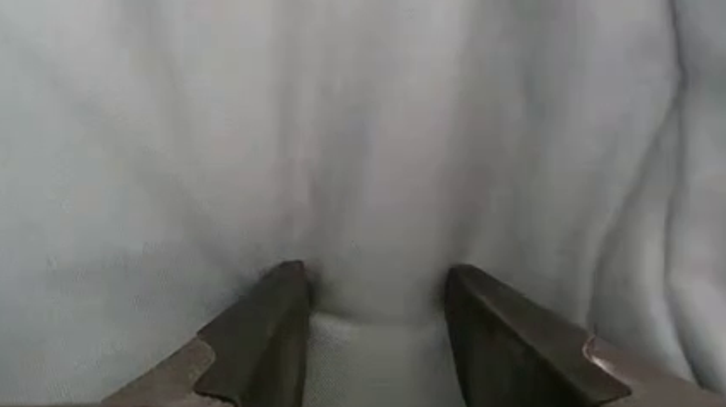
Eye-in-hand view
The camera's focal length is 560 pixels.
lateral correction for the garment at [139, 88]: left
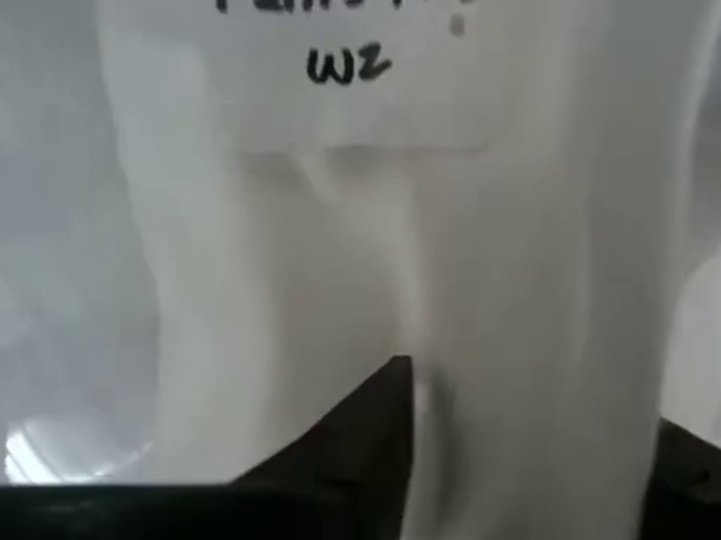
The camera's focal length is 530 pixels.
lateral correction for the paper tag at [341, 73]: left
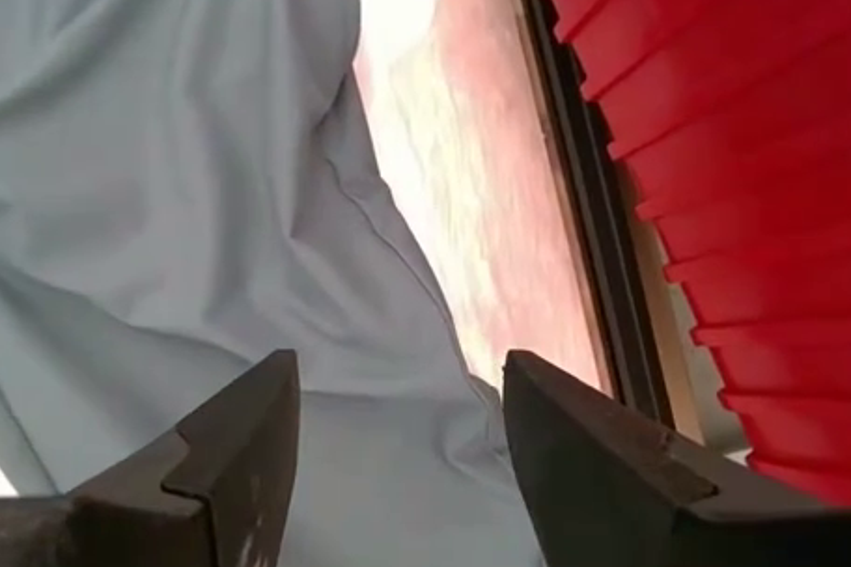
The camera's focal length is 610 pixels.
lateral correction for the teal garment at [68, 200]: left
